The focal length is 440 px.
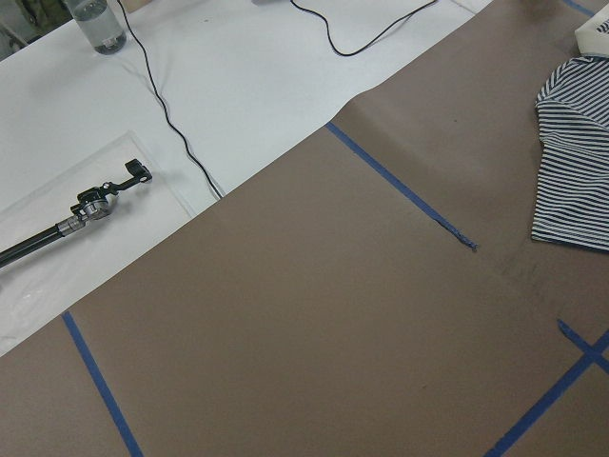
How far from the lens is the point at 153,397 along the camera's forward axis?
0.464 metres

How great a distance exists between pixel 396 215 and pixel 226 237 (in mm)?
205

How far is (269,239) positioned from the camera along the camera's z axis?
0.531 metres

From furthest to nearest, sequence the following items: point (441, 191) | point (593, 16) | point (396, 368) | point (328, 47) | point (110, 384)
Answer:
point (328, 47)
point (593, 16)
point (441, 191)
point (110, 384)
point (396, 368)

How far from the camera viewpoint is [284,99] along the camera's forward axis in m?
0.773

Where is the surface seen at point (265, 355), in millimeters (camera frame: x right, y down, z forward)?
(-41, 132, 468)

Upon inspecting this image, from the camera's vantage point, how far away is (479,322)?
45.3cm

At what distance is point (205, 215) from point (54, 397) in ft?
0.852

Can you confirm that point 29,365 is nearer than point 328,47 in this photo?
Yes

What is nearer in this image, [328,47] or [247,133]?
[247,133]

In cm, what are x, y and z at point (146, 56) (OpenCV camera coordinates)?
(-31.3, -34.4, 87.2)

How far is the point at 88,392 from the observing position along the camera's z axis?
475 mm

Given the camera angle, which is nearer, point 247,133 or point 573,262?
point 573,262

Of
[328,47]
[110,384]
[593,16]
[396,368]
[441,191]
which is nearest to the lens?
[396,368]

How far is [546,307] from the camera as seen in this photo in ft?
1.479

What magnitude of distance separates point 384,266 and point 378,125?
7.87 inches

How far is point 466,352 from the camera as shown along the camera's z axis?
1.447 ft

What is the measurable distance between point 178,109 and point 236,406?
0.547 m

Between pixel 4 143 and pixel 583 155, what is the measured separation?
3.061ft

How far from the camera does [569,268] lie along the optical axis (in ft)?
1.528

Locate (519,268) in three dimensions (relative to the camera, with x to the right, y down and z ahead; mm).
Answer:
(229, 39, 473)

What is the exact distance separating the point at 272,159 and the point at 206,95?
20.2 centimetres

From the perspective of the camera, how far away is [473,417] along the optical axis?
0.414m
